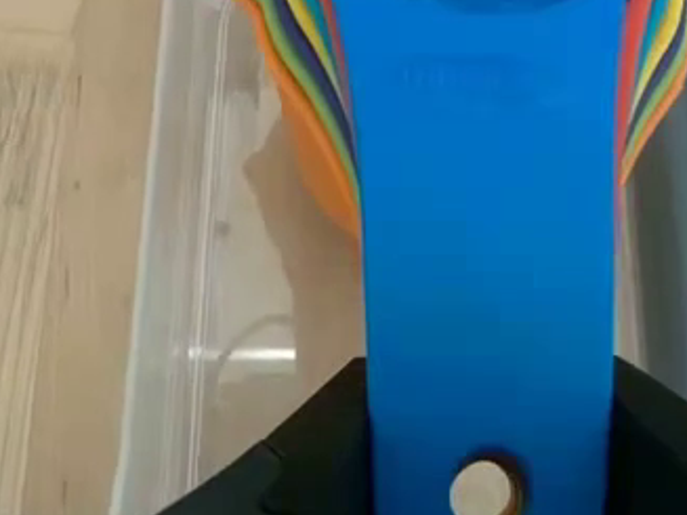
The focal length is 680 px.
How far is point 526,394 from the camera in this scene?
7.9 centimetres

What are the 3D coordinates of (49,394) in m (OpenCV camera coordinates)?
(-0.066, 0.031, 0.158)

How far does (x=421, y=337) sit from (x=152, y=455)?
0.328ft

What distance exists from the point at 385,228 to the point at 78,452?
0.11 m

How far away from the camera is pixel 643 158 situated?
0.593 feet

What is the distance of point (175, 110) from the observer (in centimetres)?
17.9

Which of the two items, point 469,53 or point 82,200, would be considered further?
point 82,200

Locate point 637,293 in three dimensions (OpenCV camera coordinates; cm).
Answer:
(7.8, 0.9, 17.5)

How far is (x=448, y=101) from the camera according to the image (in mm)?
80

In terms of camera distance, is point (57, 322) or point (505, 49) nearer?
point (505, 49)

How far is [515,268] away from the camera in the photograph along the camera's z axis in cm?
7.9

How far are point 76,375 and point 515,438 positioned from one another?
0.11 m

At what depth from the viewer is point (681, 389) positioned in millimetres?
168

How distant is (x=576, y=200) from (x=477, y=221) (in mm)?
12

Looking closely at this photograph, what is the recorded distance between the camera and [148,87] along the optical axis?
0.18 meters

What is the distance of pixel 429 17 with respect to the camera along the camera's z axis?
0.263 feet

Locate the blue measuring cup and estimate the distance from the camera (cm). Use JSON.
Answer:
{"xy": [488, 200], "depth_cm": 7.9}

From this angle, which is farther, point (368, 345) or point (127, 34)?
point (127, 34)
